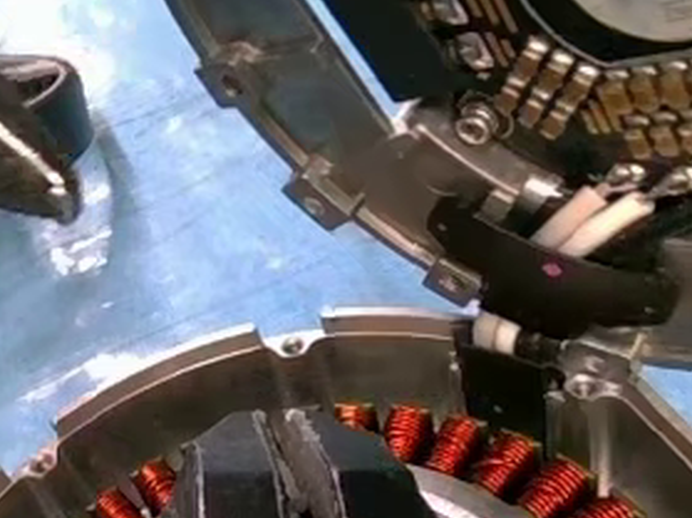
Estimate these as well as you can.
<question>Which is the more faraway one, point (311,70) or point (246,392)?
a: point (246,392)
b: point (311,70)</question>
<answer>a</answer>
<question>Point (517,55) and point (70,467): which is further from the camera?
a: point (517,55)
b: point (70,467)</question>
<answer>b</answer>
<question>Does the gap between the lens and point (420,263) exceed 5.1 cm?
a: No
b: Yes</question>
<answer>b</answer>
